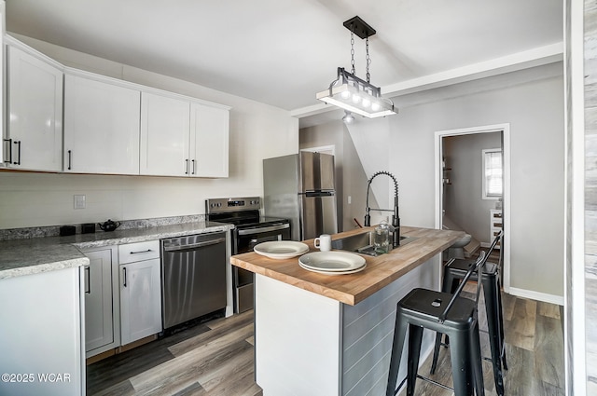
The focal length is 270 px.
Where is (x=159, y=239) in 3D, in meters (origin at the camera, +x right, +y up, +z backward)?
(-1.23, -0.37, -2.40)

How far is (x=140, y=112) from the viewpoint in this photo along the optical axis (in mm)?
2535

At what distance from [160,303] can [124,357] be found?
454 mm

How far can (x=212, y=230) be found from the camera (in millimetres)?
2740

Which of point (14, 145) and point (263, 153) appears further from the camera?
point (263, 153)

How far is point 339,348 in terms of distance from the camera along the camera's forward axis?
49.5 inches

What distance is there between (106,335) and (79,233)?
0.92 metres

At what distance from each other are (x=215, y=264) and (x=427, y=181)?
315 cm

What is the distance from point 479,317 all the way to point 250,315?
94.2 inches

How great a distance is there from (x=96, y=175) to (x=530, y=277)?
16.1 feet

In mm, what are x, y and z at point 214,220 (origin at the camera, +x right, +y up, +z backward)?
(-1045, -277, -3377)

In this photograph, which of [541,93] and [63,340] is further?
[541,93]

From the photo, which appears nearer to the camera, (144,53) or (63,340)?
(63,340)

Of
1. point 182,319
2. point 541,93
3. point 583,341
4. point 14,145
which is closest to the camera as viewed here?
point 583,341

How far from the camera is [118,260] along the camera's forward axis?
2.18m

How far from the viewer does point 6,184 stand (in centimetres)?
211

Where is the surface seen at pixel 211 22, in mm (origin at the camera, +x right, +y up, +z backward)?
(-659, 1326, -2062)

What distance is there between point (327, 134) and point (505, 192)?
10.2 ft

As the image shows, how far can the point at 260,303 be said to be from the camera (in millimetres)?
1670

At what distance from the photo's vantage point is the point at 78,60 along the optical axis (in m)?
2.47

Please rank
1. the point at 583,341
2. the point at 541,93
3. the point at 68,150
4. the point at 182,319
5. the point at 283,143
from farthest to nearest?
the point at 283,143
the point at 541,93
the point at 182,319
the point at 68,150
the point at 583,341

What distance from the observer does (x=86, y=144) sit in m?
2.24

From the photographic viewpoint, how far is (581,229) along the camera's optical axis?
3.28 ft
